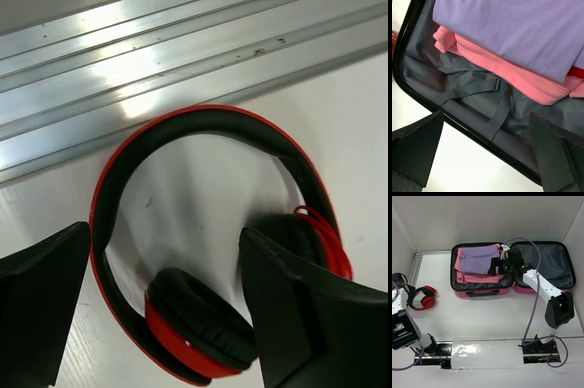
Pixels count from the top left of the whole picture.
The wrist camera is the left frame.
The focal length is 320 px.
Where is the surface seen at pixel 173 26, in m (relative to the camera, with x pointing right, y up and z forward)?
(-0.014, 0.119, 0.226)

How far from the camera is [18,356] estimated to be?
0.272ft

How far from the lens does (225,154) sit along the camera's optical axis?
0.241m

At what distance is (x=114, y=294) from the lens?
0.205 m

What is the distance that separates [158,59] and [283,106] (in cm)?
10.0

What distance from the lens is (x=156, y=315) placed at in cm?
19.6

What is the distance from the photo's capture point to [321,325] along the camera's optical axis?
0.221ft

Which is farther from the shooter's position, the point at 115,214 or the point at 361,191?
the point at 361,191

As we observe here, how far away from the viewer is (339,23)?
24.9cm

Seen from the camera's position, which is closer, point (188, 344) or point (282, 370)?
point (282, 370)

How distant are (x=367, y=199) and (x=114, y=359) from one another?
0.874ft

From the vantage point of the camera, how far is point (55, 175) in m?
0.217

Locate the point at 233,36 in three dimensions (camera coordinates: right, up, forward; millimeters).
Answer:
(29, 116, 236)

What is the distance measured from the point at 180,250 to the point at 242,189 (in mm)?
70

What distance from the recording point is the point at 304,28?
0.244 meters

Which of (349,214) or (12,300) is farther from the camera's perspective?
(349,214)

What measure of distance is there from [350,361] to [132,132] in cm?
20.6

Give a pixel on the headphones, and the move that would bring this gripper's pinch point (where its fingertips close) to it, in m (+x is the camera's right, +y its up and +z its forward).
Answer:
(199,323), offset (0.018, -0.058, 0.038)
